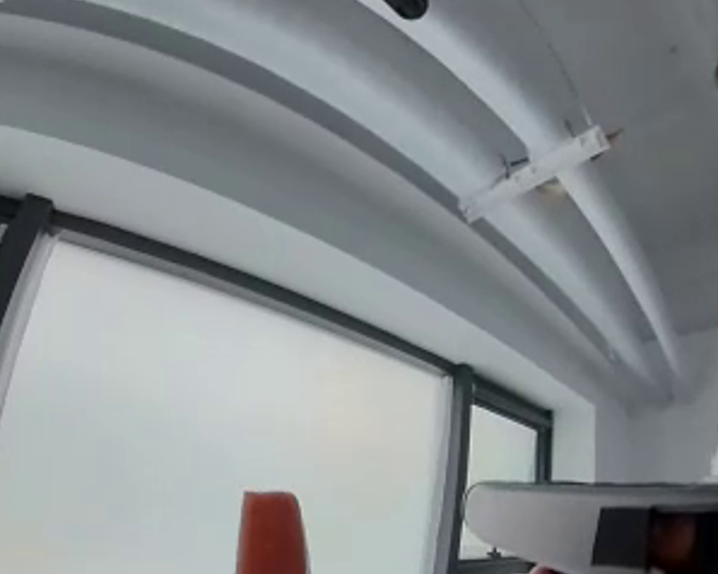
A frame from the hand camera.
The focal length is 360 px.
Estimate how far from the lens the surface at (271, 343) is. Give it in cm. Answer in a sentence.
The range from the camera to the surface at (271, 343) is 110.6 centimetres.

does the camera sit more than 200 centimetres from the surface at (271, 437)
no

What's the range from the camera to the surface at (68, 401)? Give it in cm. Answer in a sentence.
The surface at (68, 401) appears at a camera distance of 68.0 centimetres.

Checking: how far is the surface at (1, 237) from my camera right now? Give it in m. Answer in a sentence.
Seen from the camera, the surface at (1, 237) lies at a depth of 0.660 metres.

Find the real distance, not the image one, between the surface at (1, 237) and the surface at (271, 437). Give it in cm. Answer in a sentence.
The vector from the surface at (1, 237) to the surface at (271, 437) has a length of 92.4 centimetres.

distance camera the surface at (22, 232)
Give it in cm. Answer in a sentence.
The surface at (22, 232) has a depth from the camera of 69.4 centimetres.

